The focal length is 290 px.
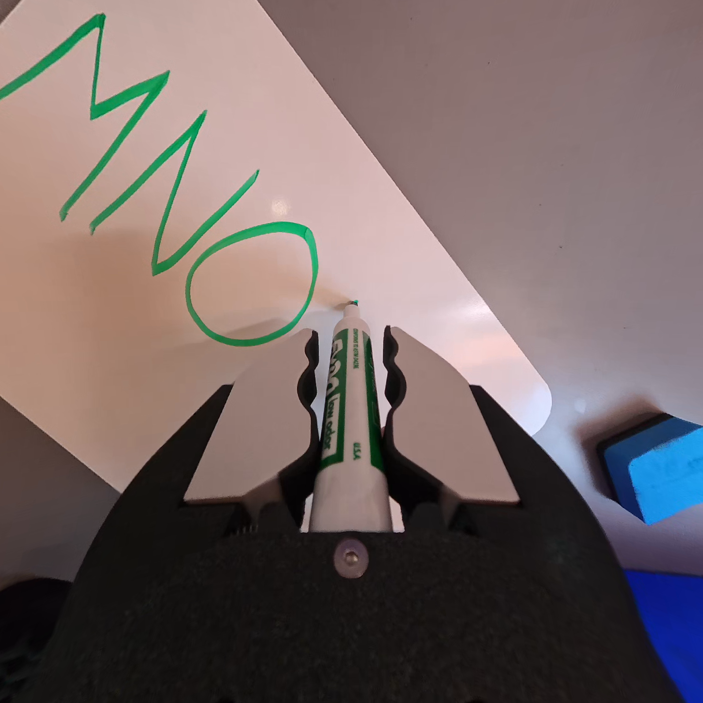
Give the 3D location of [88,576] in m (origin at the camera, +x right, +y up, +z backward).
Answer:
(-0.045, -0.039, -0.051)

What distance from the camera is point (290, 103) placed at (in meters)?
0.141

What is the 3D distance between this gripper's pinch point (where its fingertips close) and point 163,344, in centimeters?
10.2

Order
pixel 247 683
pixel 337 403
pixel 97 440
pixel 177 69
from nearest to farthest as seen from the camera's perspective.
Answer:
pixel 247 683 < pixel 337 403 < pixel 177 69 < pixel 97 440

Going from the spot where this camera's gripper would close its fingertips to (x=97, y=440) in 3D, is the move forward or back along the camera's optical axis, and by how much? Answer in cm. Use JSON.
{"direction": "forward", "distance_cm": 2.2}

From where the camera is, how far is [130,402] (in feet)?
0.536

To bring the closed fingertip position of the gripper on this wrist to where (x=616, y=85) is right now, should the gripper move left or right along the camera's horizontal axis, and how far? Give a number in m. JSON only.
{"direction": "right", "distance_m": 0.132}

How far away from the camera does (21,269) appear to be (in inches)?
5.81

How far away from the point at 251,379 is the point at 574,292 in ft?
0.583

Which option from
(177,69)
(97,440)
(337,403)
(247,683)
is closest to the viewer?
(247,683)

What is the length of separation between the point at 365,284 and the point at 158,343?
0.379 ft

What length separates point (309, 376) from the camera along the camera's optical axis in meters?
0.101

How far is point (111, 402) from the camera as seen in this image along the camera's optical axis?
163 mm

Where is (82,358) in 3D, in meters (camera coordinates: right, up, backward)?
(-0.144, -0.004, -0.158)

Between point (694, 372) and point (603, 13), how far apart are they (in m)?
0.198

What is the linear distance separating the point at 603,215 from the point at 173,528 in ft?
0.739

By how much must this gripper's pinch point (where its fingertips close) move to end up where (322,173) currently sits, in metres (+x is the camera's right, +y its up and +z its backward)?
(-0.014, 0.081, -0.003)

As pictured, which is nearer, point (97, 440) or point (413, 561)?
point (413, 561)

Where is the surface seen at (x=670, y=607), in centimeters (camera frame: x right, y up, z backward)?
(18.9, -15.2, -17.5)

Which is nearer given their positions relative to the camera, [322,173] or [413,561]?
[413,561]

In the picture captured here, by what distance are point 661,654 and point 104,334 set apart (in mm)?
322

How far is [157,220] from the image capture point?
0.147 m

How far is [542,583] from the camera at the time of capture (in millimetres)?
47

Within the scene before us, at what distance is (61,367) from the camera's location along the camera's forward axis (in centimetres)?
15.8

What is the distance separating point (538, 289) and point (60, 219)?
0.818 ft

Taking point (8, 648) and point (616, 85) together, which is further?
point (8, 648)

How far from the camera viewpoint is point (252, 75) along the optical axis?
13.8 cm
